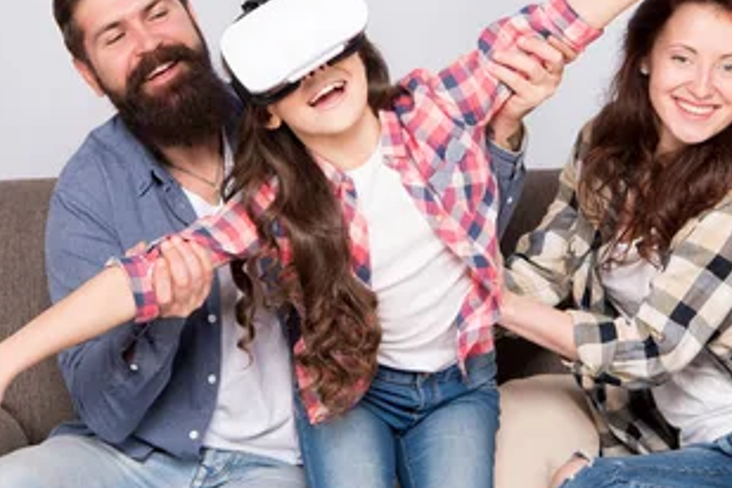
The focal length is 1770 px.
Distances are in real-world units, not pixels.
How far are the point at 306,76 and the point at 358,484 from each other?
52 cm

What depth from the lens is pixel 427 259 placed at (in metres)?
2.26

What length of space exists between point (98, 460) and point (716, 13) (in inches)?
39.8

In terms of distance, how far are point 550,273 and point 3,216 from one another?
85 cm

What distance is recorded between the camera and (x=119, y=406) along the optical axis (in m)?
2.33

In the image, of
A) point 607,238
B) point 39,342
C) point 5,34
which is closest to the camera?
point 39,342

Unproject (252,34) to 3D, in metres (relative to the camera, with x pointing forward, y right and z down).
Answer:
(2.08, -0.13, -0.25)

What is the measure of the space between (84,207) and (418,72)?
0.49 metres

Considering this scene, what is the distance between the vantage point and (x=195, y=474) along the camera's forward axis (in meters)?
2.39

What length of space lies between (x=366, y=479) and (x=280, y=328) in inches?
10.9

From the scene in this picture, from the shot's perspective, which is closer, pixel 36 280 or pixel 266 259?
pixel 266 259

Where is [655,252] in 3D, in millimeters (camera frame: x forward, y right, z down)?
(2376, 386, 11)

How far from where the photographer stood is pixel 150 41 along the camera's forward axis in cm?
243

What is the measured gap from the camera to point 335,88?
215 cm

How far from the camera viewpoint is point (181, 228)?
243cm

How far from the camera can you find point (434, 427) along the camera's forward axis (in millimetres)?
2327

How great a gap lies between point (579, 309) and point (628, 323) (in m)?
0.18

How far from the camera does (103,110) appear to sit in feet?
10.8

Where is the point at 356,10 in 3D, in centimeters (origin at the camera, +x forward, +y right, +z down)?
(210, -1, -28)

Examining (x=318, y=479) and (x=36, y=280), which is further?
(x=36, y=280)

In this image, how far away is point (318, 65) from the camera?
2.09 metres

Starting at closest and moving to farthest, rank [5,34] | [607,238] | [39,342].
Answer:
[39,342] → [607,238] → [5,34]
